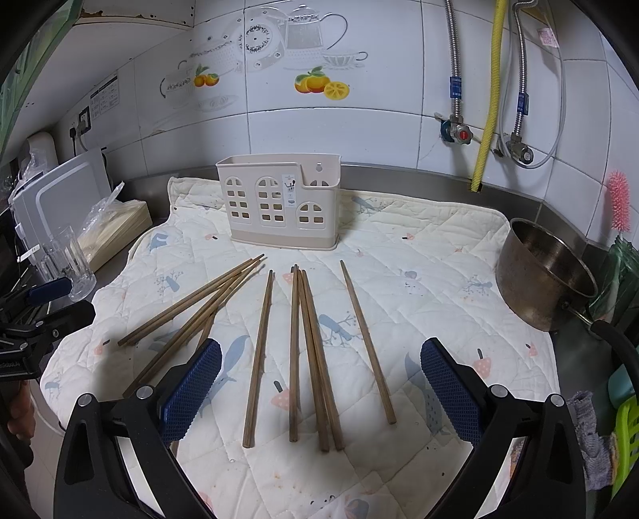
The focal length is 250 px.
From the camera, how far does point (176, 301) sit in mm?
302

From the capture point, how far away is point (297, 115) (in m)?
0.39

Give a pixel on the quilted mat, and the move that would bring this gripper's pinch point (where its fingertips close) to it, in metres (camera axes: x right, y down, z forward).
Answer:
(419, 255), offset (0.164, -0.062, 0.251)

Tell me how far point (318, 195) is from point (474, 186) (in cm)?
30.7

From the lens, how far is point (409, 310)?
28.5cm

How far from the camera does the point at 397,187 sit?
0.42 metres

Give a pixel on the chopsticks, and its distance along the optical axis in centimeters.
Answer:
(295, 351), 24.1 centimeters

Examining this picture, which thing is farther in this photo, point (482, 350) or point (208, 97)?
point (208, 97)

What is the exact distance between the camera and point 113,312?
0.27 m

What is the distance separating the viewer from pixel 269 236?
1.294 ft

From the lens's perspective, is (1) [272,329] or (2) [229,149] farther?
(2) [229,149]

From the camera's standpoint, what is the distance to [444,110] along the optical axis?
0.33 m

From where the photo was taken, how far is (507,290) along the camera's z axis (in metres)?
0.28

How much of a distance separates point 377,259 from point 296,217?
139 millimetres

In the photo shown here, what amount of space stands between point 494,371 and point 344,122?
1.464 ft

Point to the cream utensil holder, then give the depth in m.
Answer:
(279, 199), 0.349 m

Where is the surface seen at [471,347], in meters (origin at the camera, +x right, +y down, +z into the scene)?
(0.175, 0.086, 0.232)

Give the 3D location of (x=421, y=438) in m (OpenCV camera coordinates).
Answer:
(0.087, 0.143, 0.162)

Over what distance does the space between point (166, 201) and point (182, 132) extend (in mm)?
182

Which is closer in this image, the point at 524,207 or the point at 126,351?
the point at 126,351

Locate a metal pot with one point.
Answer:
(543, 275)
